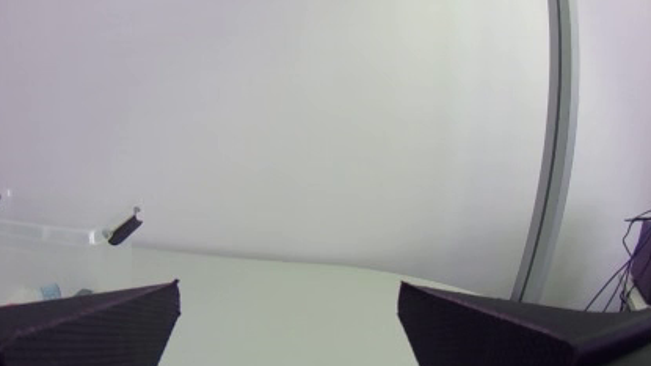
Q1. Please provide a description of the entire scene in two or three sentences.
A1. Two dark gripper fingers extend into the lower part of the view, above a pale, largely bare surface with a plain whitish wall behind it. At the left is a translucent container with a dark clip-like piece at its edge and some small items, including something bluish, visible within or behind it. A grey vertical strip runs down the right side, and dark, thin cables are visible at the far right edge.

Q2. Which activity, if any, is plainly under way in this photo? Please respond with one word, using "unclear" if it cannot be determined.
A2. Unclear

Q3. how far away is the container located at x=41, y=242 from the camera in this shot
Report lengths in centimeters.
A3. roughly 29.9 centimetres

Q4. Which is nearer in depth, the spot at pixel x=416, y=204 or the spot at pixel x=10, y=252?
A4. the spot at pixel x=10, y=252

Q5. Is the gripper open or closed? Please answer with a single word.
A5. Open

Q6. How distant is the spot at pixel x=416, y=204 from the spot at pixel x=10, y=252 (centimeters)?
A6. roughly 80.5 centimetres

